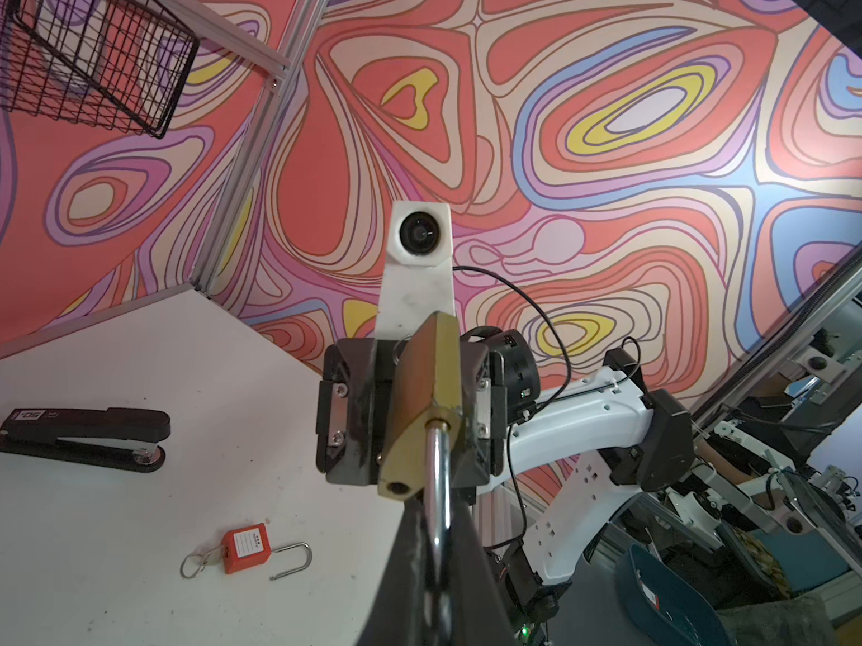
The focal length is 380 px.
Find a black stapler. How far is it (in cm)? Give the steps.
Pixel: (110, 438)
Edge pixels: (78, 462), (85, 409)
Size in pixels = √((85 - 78)² + (462 - 409)²) = 53 px
Real size ≈ 6.0 cm
Depth = focal length × real size / size in pixels = 380 × 6.0 / 53 = 43.0 cm
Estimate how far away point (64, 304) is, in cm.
56.2
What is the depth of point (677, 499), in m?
1.266
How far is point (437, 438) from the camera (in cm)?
9.9
